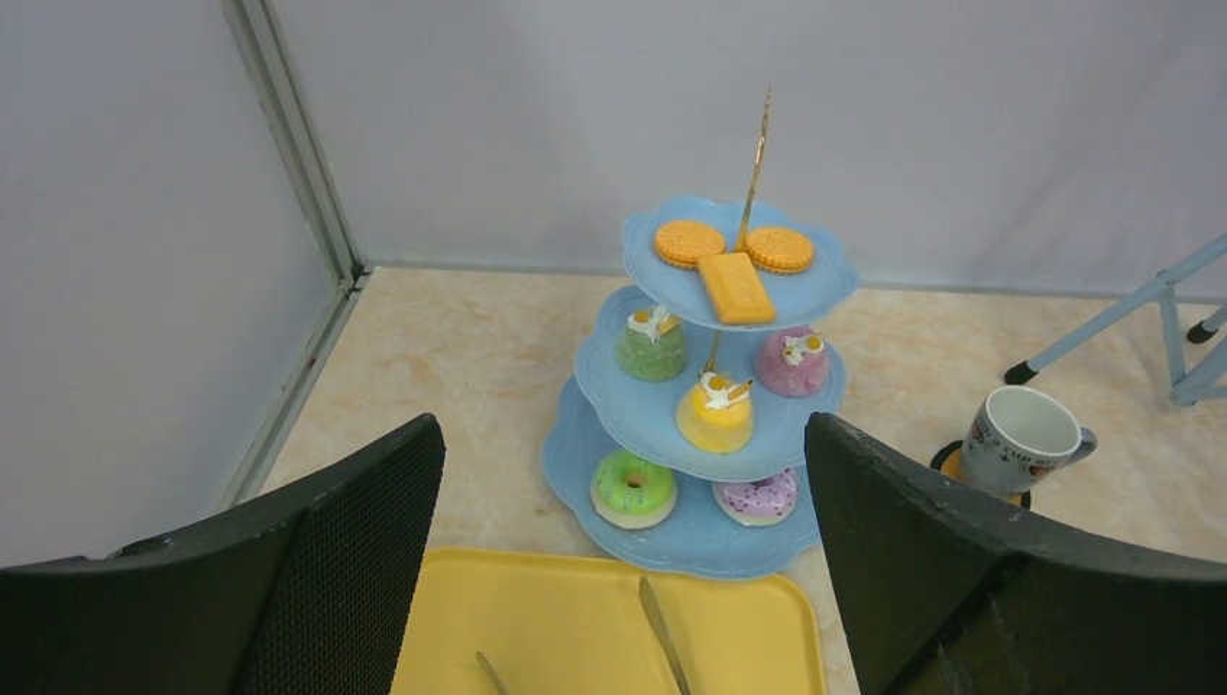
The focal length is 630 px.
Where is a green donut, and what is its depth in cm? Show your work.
Location: (633, 484)
Edge pixels: (595, 476), (670, 509)
Apparent span = √((670 − 595)² + (509 − 476)²) = 82 px
True span ≈ 6.5 cm
Depth = focal length × true span / apparent span = 630 × 6.5 / 82 = 49.9 cm
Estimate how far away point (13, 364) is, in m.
0.376
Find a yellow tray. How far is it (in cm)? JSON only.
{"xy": [538, 608], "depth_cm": 45.4}
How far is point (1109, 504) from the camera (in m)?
0.528
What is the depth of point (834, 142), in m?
0.644
